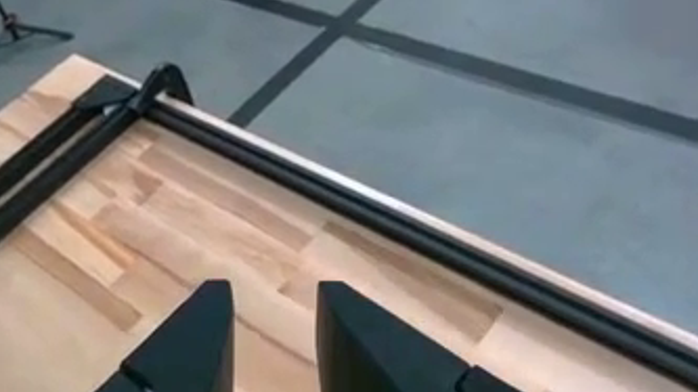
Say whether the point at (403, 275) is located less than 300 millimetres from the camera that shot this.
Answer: No
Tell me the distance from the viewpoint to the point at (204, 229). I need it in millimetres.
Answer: Around 651 millimetres
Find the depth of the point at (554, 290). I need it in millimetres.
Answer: Around 562 millimetres
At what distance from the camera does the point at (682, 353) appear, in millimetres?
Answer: Around 521 millimetres
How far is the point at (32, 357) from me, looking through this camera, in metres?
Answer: Around 0.574 metres
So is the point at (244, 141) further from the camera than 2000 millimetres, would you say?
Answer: No
